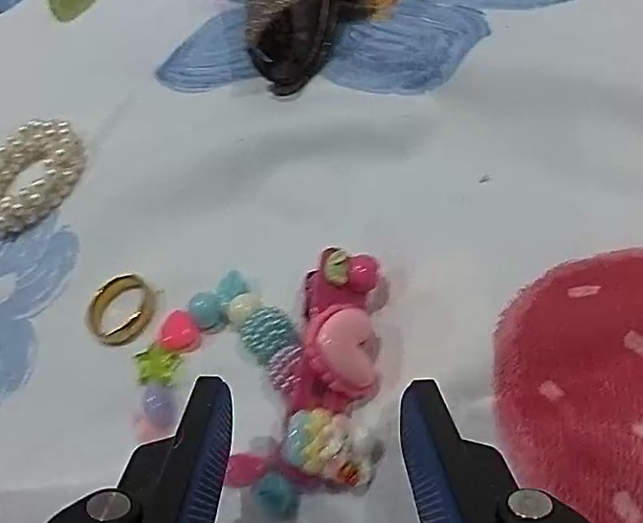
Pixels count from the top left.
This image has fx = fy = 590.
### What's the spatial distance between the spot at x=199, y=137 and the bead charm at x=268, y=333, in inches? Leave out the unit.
3.5

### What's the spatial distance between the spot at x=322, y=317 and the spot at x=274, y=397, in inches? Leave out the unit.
1.0

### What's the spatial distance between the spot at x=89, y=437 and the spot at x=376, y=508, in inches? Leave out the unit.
3.5

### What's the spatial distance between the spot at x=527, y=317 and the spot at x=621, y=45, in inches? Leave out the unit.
4.1

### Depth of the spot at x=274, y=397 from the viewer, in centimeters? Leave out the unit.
14.5

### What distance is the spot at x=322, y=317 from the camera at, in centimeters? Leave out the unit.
13.6

